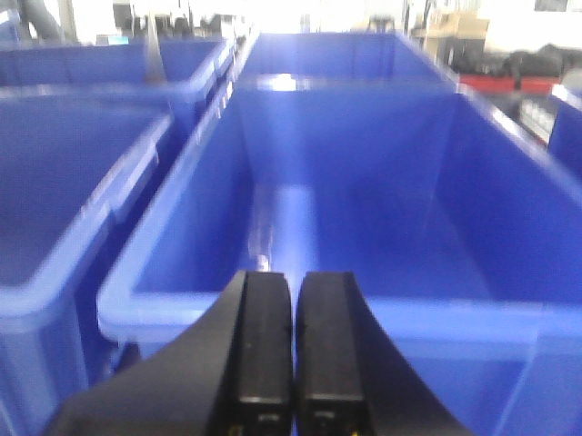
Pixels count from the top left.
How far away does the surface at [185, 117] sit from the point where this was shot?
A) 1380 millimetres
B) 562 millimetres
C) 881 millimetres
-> B) 562 millimetres
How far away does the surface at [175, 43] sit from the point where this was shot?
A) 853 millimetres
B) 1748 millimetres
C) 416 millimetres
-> A) 853 millimetres
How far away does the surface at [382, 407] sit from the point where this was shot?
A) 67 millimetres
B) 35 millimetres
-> A) 67 millimetres
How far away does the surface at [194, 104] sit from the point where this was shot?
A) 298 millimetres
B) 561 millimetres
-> B) 561 millimetres
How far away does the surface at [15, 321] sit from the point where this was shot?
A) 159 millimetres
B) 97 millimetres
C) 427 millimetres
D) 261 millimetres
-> D) 261 millimetres
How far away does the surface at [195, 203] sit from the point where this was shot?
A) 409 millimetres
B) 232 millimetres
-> A) 409 millimetres
